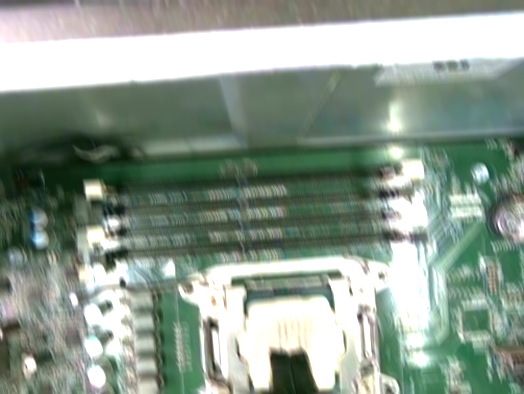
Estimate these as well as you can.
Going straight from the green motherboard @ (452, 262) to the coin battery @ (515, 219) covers 3.6 cm.
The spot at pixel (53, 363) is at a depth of 19.7 cm.
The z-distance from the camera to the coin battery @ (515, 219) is 19.6 cm.
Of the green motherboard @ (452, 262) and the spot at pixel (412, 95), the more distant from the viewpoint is the green motherboard @ (452, 262).
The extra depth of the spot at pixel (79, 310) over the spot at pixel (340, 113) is 6.1 cm.
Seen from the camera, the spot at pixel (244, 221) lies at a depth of 19.9 cm.
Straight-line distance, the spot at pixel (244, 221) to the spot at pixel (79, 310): 9.1 cm.
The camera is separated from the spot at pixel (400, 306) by 20.0 cm.
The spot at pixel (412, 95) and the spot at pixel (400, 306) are 11.9 cm apart.
